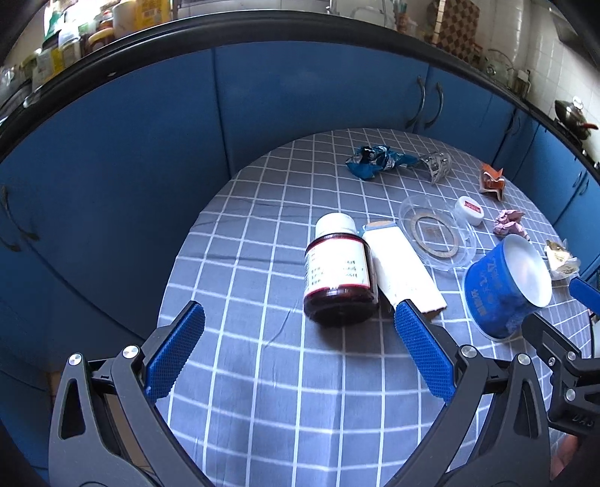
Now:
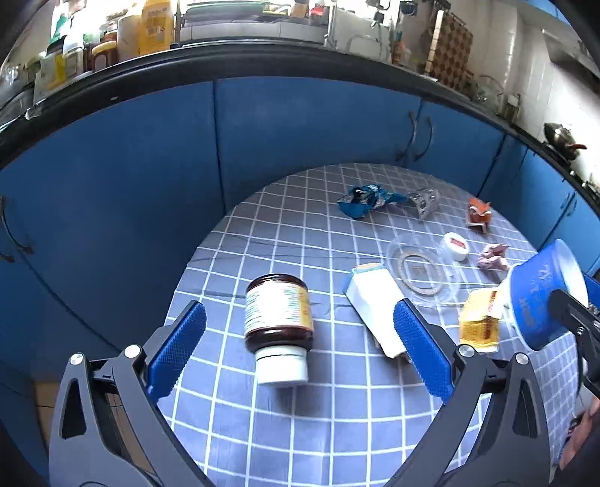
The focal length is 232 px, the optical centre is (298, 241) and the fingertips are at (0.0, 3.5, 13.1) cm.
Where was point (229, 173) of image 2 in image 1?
[233, 138]
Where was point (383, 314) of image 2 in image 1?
[397, 276]
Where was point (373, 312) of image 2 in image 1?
[386, 274]
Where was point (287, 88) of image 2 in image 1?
[289, 53]
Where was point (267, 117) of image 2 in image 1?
[270, 84]
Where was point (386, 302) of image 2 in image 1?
[399, 265]
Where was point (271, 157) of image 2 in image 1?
[276, 122]
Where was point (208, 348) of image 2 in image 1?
[209, 315]
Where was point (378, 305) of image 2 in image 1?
[392, 266]
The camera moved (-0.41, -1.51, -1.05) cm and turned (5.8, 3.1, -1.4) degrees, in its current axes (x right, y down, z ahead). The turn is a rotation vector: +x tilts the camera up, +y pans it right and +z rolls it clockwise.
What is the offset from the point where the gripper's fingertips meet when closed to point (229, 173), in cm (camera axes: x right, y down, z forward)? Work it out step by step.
Same point in image 1: (233, 138)
Lens distortion: too large to triangulate
Depth ≈ 28.7 cm
Right of the camera ≈ -9.2 cm
Down from the camera ≈ -9.0 cm
From the fingertips = (right, down, depth) - fingertips = (-9.2, -9.0, 28.7) - (0.0, 3.5, 13.1) = (-9.2, -12.5, 15.6) cm
Is that point where the fingertips would close? no
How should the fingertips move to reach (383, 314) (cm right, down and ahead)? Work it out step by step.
Same point in image 1: (397, 276)
Lens distortion: too large to triangulate
Depth ≈ 14.5 cm
Right of the camera ≈ 5.8 cm
Down from the camera ≈ 5.0 cm
From the fingertips = (right, down, depth) - fingertips = (5.8, 5.0, 14.5) - (0.0, 3.5, 13.1) = (5.8, 1.5, 1.4) cm
Is that point where the fingertips would close? no
